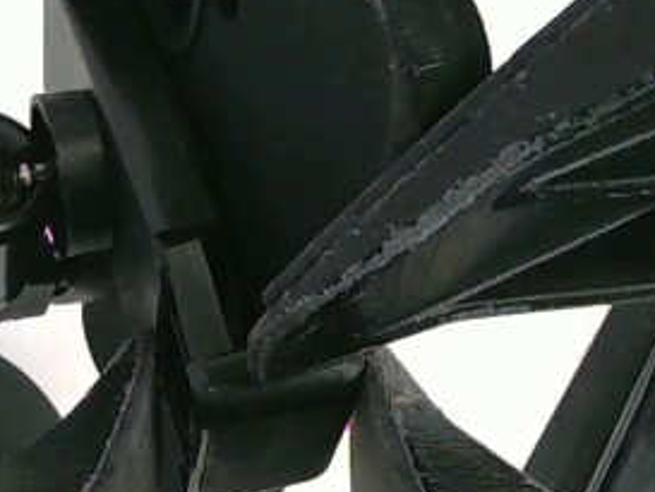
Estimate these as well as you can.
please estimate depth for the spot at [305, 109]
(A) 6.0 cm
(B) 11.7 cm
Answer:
B
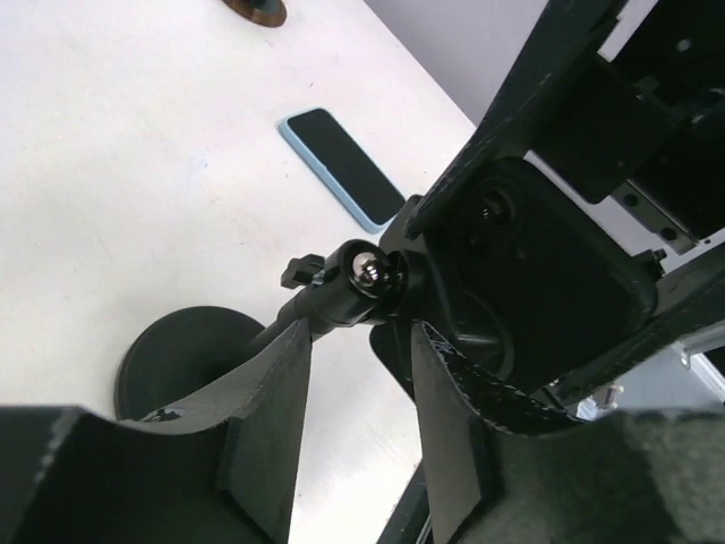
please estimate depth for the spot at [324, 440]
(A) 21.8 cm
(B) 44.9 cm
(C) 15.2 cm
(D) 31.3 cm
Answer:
D
